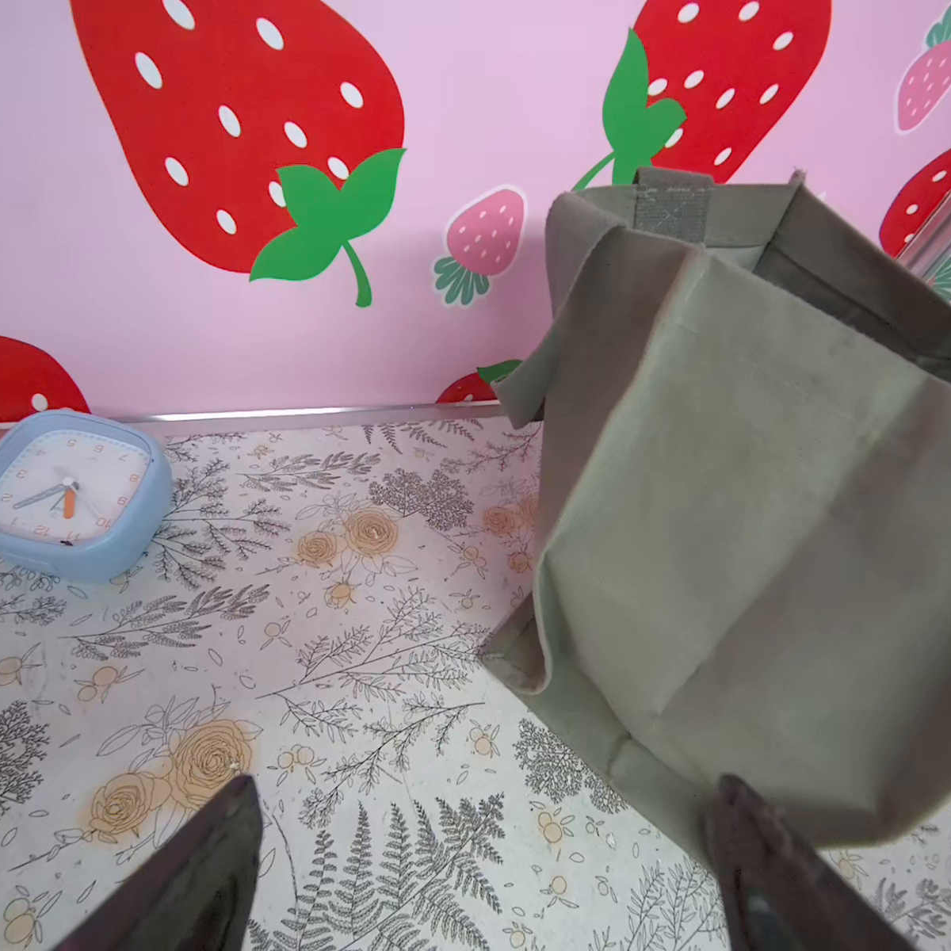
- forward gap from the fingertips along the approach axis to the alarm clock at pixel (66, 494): 22.3 cm
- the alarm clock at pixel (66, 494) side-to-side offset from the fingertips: left by 25.5 cm
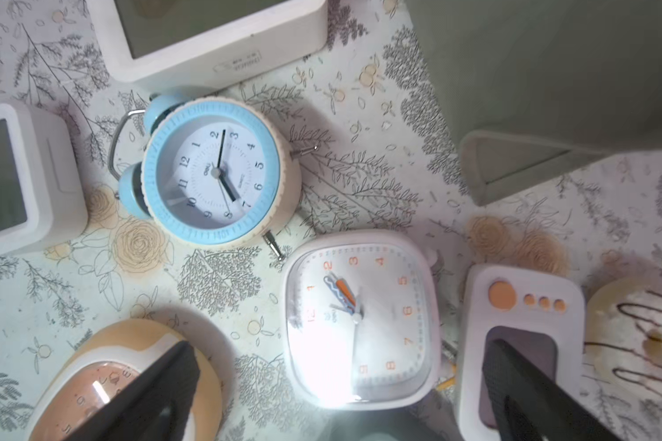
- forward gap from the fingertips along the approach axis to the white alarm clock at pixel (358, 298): 7.0 cm
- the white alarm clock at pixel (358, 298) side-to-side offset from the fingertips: right by 0.9 cm
